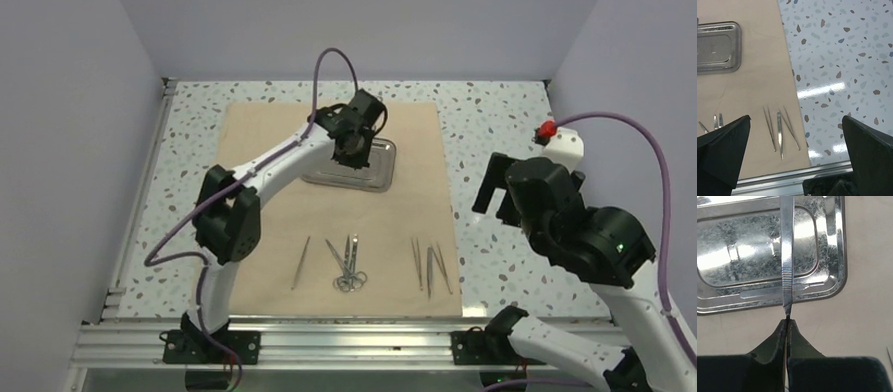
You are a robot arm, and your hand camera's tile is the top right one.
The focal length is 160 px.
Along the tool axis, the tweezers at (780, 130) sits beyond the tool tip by 5.6 inches.
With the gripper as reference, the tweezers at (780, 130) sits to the left.
